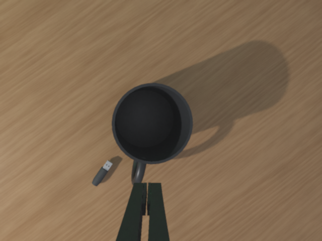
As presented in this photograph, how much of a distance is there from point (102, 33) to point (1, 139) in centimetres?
18.9

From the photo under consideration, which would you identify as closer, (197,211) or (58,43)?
(58,43)

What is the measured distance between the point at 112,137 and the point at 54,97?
0.301ft

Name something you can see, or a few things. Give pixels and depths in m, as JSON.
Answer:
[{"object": "mug", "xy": [151, 125], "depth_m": 0.339}, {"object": "plug", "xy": [102, 173], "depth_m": 0.325}]

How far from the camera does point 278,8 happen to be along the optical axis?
0.362 m

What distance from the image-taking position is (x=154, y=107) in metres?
0.338

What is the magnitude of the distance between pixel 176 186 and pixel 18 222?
218mm

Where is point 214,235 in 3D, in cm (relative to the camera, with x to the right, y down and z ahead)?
(8.1, 17.5, 37.0)

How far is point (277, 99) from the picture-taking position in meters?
0.372

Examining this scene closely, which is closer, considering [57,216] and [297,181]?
[57,216]

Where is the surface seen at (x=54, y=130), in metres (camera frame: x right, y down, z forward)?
(-0.140, 0.012, 0.322)

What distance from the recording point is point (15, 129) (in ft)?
1.032

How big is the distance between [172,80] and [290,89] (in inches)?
7.29

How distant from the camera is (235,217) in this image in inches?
14.73

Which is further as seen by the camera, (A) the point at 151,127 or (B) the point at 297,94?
(B) the point at 297,94

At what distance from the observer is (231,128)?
1.191ft

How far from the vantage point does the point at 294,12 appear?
1.203ft

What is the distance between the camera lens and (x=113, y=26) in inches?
12.82
